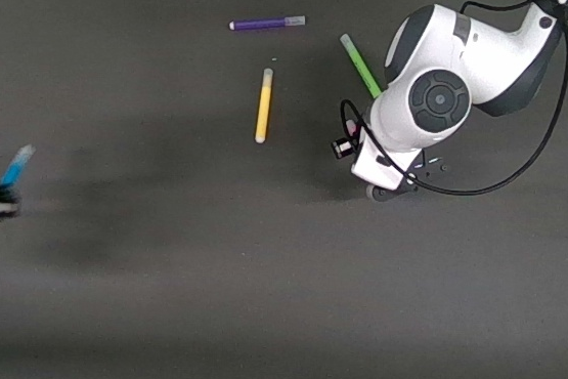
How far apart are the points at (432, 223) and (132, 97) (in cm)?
53.2
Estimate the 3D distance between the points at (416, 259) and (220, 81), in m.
0.430
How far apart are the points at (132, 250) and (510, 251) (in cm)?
58.2
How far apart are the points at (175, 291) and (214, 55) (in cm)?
40.7
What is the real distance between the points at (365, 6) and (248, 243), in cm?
47.1
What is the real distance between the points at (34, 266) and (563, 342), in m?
0.801
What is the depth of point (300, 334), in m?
0.998
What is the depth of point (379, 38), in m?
1.162
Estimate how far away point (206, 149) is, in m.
1.108
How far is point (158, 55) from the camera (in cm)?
117.2
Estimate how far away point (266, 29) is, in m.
1.174
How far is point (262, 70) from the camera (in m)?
1.149
